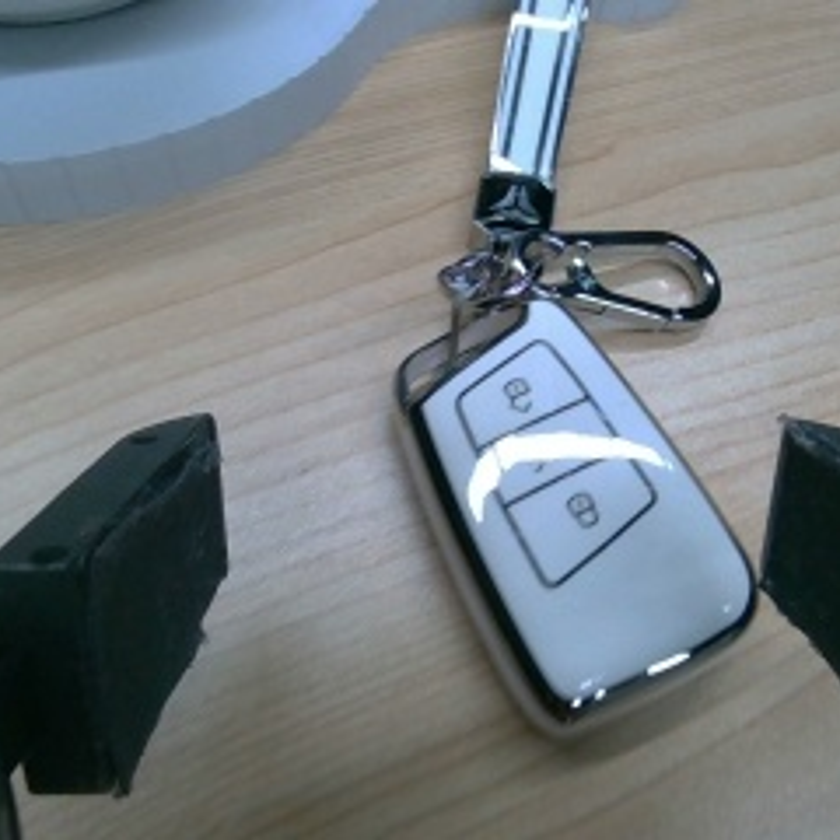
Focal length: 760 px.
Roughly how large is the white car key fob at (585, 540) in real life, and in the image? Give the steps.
Actual span ≈ 6.5 cm
Edge pixels: (476, 322), (657, 685)
Span in the image = √((657 - 476)² + (685 - 322)²) = 406 px
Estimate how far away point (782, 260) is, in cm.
16.5
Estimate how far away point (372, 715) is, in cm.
11.3
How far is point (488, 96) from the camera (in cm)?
18.4
